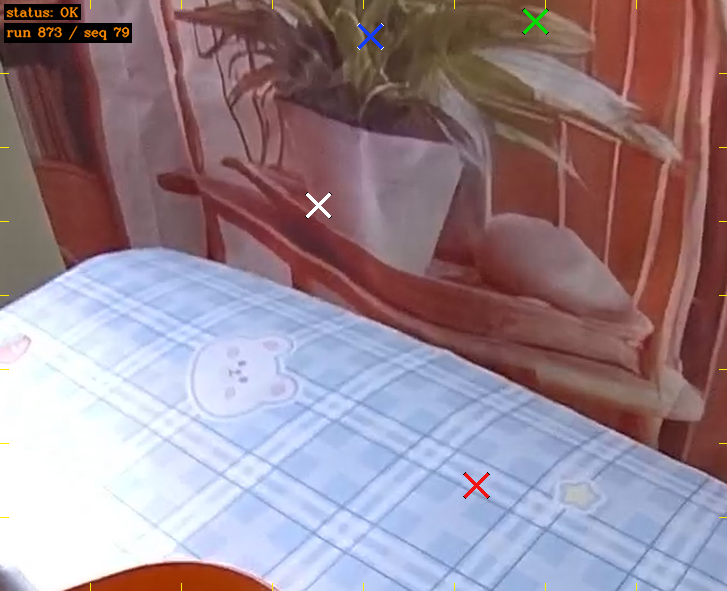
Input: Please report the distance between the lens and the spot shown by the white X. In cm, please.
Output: Maybe 55.2 cm.
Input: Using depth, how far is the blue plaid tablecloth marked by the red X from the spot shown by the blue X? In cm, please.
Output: Close to 25.2 cm.
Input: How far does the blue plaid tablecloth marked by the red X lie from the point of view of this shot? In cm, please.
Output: Estimated at 31.1 cm.
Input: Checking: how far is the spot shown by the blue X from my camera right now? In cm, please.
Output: Around 44.1 cm.
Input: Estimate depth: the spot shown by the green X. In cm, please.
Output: The spot shown by the green X sits about 36.8 cm away.
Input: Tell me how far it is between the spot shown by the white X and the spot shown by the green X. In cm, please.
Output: That's roughly 22.3 cm.
